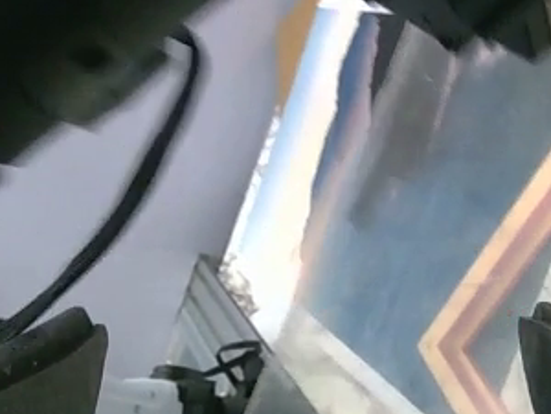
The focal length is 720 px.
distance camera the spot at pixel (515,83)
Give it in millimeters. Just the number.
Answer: 463
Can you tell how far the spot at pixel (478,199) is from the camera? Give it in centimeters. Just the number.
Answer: 47.2
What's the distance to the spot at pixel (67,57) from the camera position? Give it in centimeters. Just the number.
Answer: 8.1
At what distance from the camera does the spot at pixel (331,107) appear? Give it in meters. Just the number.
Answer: 0.672
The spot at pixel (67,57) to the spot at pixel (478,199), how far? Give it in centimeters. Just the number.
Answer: 42.2
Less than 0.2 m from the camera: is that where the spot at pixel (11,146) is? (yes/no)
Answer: Yes
